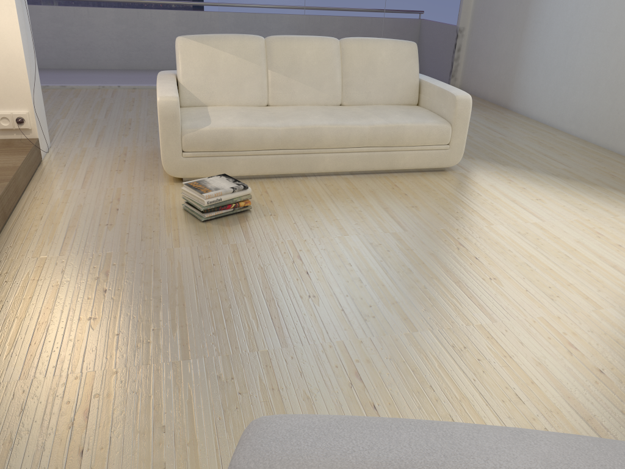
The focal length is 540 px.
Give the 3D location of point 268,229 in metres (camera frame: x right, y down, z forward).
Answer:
(-0.24, -0.03, 2.98)

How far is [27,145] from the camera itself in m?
3.57

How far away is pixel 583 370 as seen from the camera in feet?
6.58

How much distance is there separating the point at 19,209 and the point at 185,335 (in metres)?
1.61

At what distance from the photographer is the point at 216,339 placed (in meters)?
2.07

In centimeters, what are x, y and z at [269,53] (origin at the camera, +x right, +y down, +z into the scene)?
(-32, -133, 398)

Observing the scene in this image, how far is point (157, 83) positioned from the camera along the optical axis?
11.8 ft

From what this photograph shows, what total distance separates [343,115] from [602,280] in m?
2.01

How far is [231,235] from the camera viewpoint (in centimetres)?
288

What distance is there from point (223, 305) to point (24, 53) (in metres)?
2.43

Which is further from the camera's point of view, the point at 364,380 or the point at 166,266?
the point at 166,266

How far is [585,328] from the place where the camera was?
226cm

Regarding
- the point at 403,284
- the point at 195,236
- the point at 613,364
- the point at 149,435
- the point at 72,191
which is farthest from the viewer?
the point at 72,191

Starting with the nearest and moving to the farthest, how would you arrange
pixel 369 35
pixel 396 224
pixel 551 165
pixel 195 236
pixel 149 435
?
pixel 149 435, pixel 195 236, pixel 396 224, pixel 551 165, pixel 369 35

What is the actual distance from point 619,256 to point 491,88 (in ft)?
13.4

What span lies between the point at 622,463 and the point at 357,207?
280 centimetres

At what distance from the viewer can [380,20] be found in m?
6.58

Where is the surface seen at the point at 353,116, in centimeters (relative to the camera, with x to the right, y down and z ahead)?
(29, -84, 386)

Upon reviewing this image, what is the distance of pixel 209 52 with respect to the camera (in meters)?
3.85

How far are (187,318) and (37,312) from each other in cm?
59

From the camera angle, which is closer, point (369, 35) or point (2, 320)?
point (2, 320)

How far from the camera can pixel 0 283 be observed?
2.35 metres
